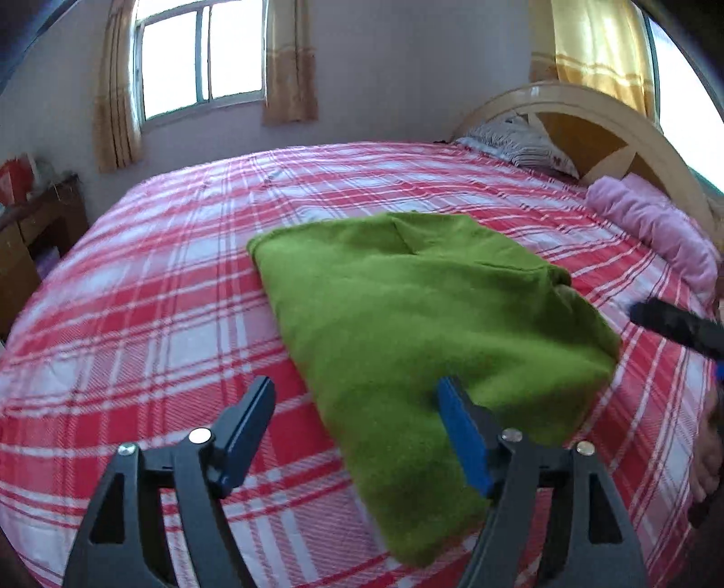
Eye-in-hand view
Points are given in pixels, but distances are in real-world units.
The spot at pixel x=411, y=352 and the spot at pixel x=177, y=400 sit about 158 millimetres from each other.
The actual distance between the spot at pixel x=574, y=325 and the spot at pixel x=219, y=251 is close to 364 millimetres.
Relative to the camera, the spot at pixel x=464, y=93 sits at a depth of 1388 millimetres.
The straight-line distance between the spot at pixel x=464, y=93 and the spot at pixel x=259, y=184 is 1783 millimetres.
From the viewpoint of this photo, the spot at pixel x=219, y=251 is 311 millimetres away.
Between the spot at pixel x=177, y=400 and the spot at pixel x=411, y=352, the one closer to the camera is the spot at pixel x=411, y=352.
